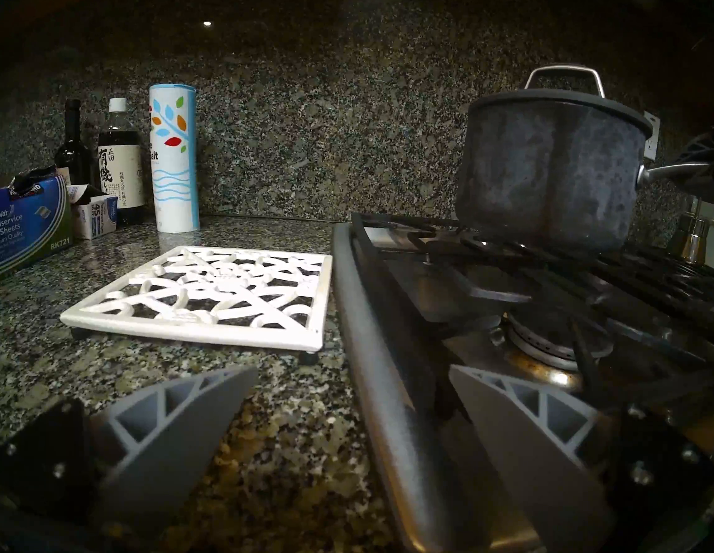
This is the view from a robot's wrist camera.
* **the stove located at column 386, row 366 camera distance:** 159mm
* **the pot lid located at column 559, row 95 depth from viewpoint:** 171mm
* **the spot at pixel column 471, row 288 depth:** 261mm
